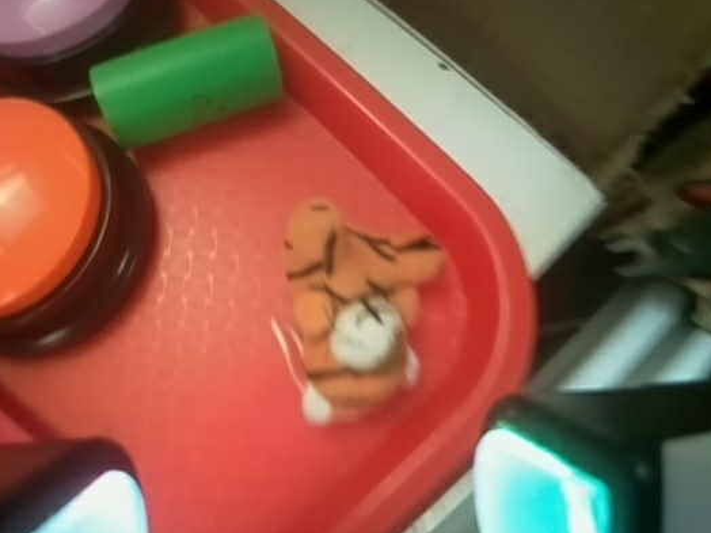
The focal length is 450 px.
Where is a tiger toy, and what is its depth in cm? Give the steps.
Location: (356, 278)
Edge pixels: (326, 423), (368, 233)
Span in pixels = √((368 - 326)² + (423 - 233)²) = 195 px
Actual span ≈ 5.7 cm
Distance from the camera = focal length × actual span / span in pixels = 450 × 5.7 / 195 = 13.2 cm
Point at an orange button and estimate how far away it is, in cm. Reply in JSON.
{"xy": [0, 183], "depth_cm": 12.4}
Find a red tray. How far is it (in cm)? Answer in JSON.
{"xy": [272, 507], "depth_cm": 13.7}
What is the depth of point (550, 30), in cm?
14.7
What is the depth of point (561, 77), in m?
0.155
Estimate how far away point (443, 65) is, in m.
0.174
